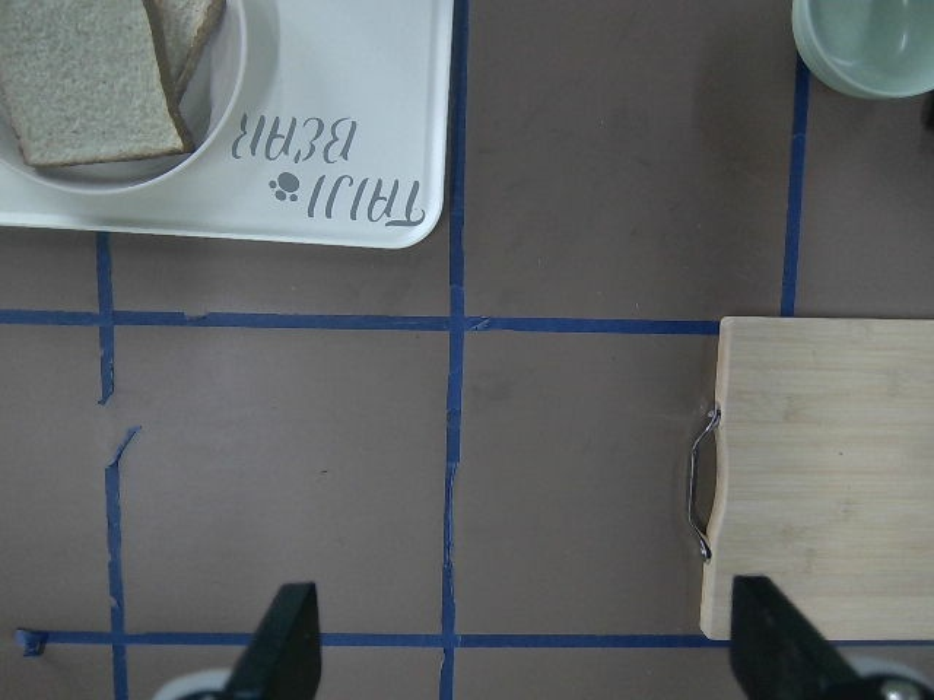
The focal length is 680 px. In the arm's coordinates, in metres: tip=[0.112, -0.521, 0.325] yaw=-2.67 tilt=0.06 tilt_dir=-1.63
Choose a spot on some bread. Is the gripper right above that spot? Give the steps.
Bread: pixel (85, 83)
Where the gripper would land: (474, 404)
Error right in the image ≈ -0.238 m
Error up in the image ≈ 0.214 m
Image right, in the arm's axes = (cos(yaw), sin(yaw)) = (cos(-2.67), sin(-2.67)) = (-0.891, -0.454)
Image up, in the arm's axes = (-sin(yaw), cos(yaw)) = (0.454, -0.891)
Move = error right × image right + error up × image up = -0.238 × (-0.891, -0.454) + 0.214 × (0.454, -0.891) = (0.309, -0.083) m
New position = tip + move = (0.112, -0.521) + (0.309, -0.083) = (0.421, -0.604) m
Distance to move = √(0.309² + (-0.083)²) = 0.320 m
Lined up (within 0.02 m)? 0.320 ≥ 0.02, so no
